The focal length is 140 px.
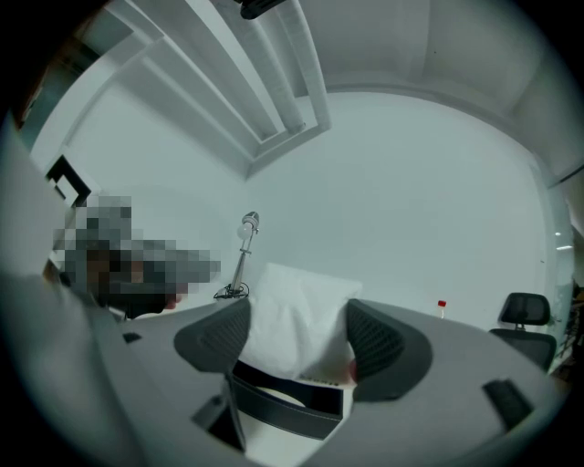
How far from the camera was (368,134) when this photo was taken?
2.205ft

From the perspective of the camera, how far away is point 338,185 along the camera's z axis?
667mm

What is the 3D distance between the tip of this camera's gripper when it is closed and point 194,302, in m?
0.572

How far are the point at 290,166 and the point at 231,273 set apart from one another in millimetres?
770

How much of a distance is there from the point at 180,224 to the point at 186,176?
0.241 m

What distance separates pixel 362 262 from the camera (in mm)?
557

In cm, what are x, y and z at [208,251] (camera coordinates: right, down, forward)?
(-50.9, 11.2, 72.9)

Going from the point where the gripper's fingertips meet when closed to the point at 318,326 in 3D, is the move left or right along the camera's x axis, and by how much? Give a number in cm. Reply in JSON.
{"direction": "right", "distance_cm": 2.2}

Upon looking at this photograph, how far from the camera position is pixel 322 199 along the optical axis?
2.235 ft

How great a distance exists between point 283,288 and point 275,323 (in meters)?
0.026

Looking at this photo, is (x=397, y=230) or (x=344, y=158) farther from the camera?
(x=344, y=158)

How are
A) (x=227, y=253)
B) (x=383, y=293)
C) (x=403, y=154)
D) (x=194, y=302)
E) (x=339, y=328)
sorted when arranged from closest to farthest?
(x=339, y=328) → (x=194, y=302) → (x=383, y=293) → (x=403, y=154) → (x=227, y=253)

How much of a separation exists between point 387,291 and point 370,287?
0.257 feet

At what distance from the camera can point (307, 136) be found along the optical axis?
0.814m

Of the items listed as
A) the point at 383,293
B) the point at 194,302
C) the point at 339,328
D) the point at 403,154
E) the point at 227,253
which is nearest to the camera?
the point at 339,328

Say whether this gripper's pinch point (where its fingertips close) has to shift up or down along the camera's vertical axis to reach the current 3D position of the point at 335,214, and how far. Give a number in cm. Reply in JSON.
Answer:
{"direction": "up", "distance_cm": 13.7}

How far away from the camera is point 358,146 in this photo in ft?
2.223

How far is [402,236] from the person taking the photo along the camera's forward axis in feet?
1.697

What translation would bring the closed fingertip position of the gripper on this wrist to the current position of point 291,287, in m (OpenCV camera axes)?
(0.004, -0.011, -0.008)

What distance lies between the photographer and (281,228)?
725 millimetres

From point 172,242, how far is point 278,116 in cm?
104.8

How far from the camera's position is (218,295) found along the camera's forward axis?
0.528 metres

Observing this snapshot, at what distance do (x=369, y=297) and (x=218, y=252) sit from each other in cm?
85.7

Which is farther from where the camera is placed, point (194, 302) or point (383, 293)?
point (383, 293)

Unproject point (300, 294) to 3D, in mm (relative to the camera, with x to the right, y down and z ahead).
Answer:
(4, 45, 95)

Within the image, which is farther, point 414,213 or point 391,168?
point 391,168

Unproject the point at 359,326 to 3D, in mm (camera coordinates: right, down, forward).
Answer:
(38, 57, 69)
